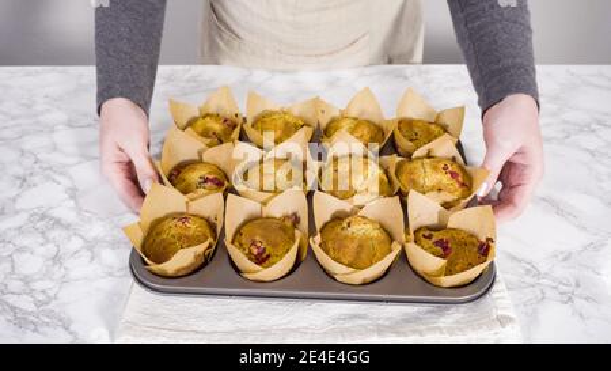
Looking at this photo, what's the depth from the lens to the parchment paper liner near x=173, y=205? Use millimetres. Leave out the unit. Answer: 1040
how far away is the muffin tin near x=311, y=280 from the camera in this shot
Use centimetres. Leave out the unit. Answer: 99.0
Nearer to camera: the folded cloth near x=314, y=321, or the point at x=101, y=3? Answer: folded cloth near x=314, y=321
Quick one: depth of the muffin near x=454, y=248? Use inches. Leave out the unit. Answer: 39.4
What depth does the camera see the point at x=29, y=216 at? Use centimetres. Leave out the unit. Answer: 110.9
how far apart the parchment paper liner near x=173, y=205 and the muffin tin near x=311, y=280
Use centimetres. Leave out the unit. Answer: 16.7
